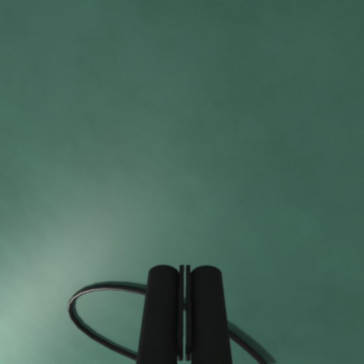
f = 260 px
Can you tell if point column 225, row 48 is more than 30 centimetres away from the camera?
No
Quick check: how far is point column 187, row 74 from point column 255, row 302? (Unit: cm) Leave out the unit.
15.5
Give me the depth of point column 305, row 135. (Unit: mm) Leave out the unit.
124
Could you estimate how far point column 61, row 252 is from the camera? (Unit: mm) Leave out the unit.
244
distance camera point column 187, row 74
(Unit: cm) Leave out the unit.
13.2
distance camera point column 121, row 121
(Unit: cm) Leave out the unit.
15.8
